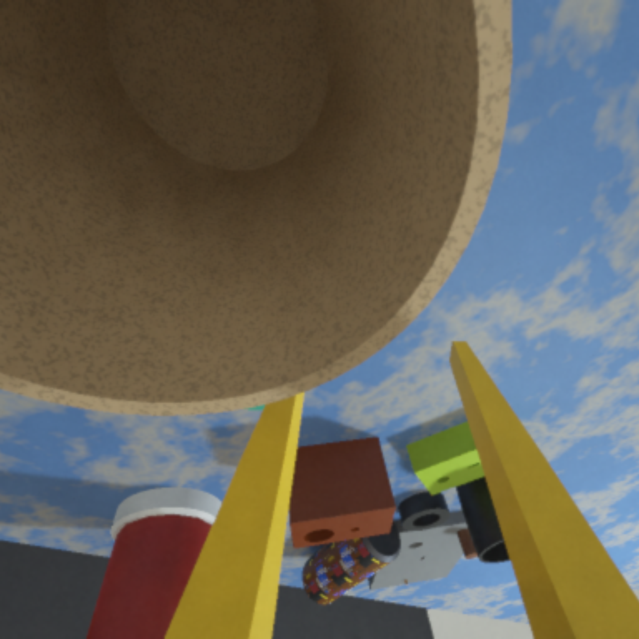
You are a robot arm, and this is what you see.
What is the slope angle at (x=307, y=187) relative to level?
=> 87 deg
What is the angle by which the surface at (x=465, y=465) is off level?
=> 0 deg
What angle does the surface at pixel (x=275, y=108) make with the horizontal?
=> 0 deg
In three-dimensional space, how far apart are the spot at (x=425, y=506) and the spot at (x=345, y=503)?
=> 15.7 centimetres
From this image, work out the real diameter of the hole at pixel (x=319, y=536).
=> 2.4 centimetres
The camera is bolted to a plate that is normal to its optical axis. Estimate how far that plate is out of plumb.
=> 50 deg
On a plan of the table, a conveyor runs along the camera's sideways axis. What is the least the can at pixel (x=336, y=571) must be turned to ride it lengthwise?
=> 60 deg
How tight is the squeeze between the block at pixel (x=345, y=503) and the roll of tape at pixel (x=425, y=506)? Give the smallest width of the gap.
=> 9.1 centimetres
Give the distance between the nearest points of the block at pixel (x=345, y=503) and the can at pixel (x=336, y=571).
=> 8.2 centimetres
